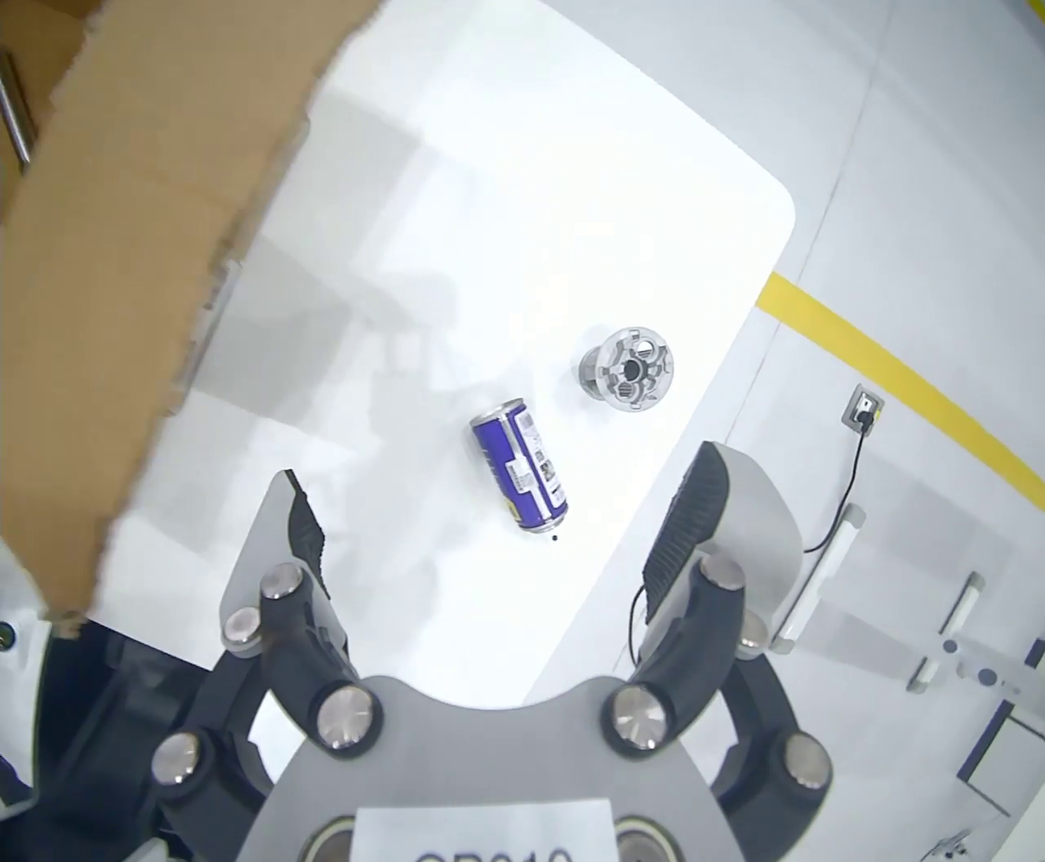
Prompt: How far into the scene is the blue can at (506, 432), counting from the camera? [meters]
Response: 0.28

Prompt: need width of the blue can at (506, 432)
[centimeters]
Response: 4

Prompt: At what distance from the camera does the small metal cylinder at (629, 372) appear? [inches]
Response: 10

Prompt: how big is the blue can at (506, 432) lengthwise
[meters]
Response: 0.10

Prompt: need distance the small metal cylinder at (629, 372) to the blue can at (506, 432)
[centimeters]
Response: 9

